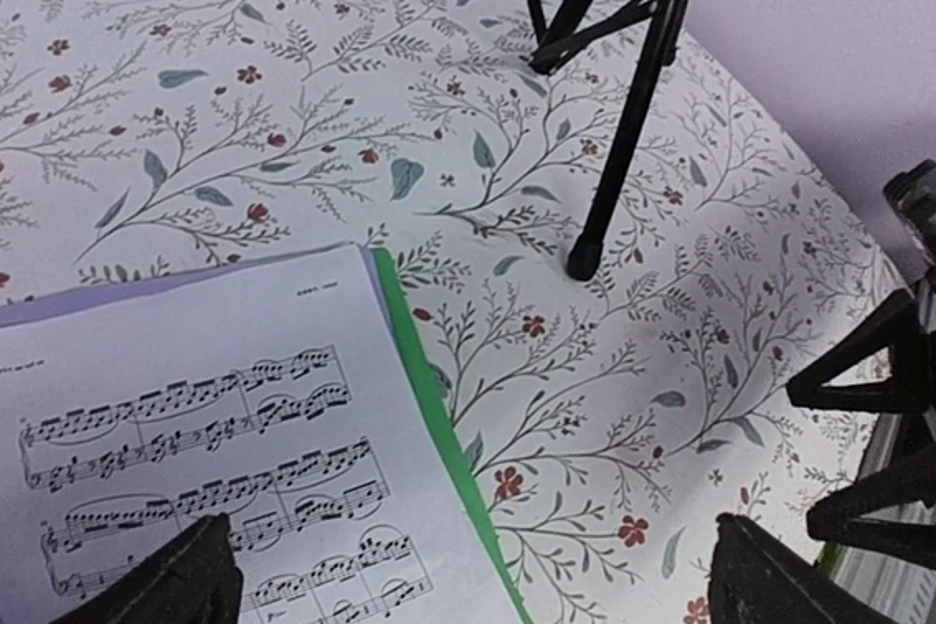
Input: If the gripper moved sideways into the page near (248, 395), which side of the gripper, left or right, would trail behind the contact, as the camera sees it?
A: left
B: right
Output: B
Input: Turned upside down by a half turn, would the image show the page near (248, 395) in its right half?
A: yes
B: no
Output: A
Input: Suppose the arm on whichever side of the frame is closer handles the music stand near (659, 5). Is that the left-side arm?
A: no
B: yes
Output: A
